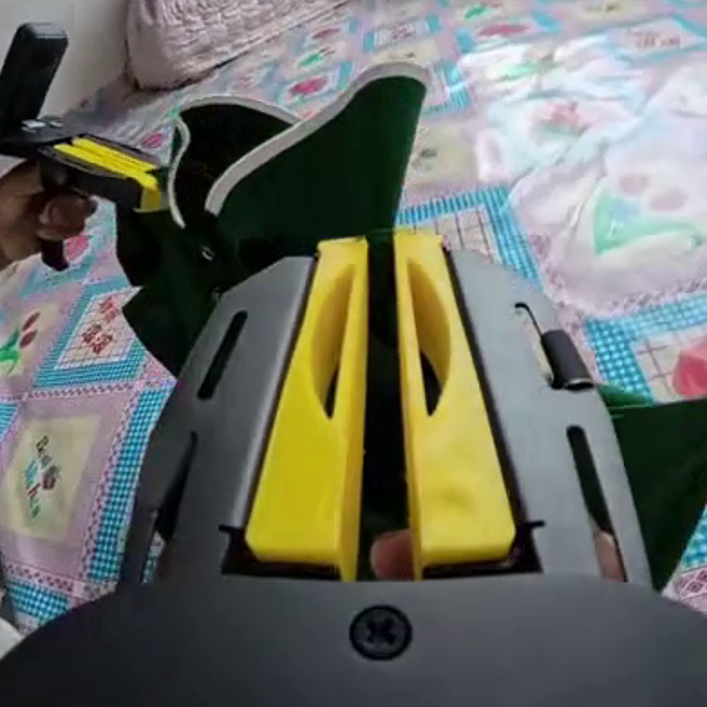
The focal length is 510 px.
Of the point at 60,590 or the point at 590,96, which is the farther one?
the point at 590,96

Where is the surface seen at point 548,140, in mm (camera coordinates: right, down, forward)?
(321, -343, 740)

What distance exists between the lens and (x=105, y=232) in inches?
45.44

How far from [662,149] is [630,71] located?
29.9cm

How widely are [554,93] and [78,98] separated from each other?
245.3 cm

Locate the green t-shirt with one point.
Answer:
(328, 170)

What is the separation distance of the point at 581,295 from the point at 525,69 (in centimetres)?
67.6

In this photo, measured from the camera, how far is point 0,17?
70.92 inches

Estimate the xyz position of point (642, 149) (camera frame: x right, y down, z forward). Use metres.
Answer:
(0.437, -0.294, 0.641)

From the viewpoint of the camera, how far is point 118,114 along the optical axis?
2.10 metres

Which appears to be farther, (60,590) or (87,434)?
(87,434)

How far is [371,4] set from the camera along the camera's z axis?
71.58 inches

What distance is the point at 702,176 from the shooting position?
56.1 centimetres

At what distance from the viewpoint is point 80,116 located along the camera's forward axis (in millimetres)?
2232

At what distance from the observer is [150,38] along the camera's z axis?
1.85m

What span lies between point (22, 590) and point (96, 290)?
613mm

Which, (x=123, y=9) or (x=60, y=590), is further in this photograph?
(x=123, y=9)

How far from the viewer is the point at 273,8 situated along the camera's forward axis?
6.292 feet
